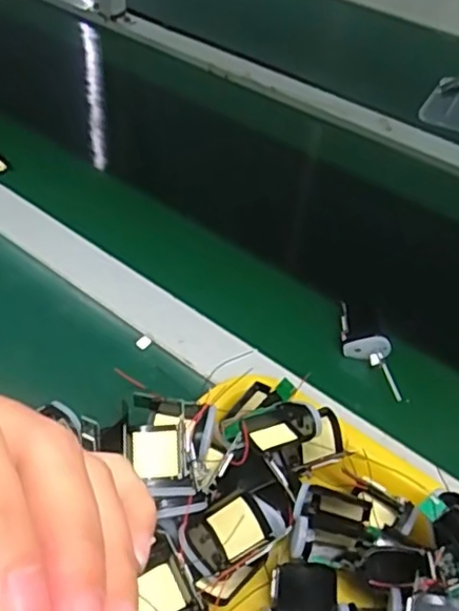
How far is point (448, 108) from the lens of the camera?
0.864m

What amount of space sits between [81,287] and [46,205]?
6.29 inches

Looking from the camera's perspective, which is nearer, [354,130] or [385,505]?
[385,505]

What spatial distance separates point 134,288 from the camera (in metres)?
0.538

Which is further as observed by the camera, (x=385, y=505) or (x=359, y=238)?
(x=359, y=238)

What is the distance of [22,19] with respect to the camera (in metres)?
1.242

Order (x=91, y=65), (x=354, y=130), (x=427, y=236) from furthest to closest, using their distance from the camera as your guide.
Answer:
(x=91, y=65) > (x=354, y=130) > (x=427, y=236)

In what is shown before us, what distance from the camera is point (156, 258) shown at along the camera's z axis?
24.63 inches

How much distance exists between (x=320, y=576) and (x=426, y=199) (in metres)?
0.553

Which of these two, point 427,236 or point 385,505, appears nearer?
point 385,505

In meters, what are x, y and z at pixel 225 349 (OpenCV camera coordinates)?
(-0.003, 0.034, 0.490)

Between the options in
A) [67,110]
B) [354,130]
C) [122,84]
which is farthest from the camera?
[67,110]

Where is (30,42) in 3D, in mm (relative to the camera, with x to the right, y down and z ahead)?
(-391, -515, 1282)

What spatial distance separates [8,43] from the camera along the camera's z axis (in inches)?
51.90

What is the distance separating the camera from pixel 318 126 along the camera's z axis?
0.881 metres

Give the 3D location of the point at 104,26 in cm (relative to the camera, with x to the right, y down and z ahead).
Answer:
(-19.0, -42.5, 100.0)

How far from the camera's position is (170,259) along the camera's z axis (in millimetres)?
621

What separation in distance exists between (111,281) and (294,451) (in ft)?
0.734

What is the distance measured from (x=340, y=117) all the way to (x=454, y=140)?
148mm

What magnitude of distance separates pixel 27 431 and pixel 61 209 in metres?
0.557

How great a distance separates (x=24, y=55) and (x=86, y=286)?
967 millimetres

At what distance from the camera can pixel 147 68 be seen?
98.7cm

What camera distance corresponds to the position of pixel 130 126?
107.4cm
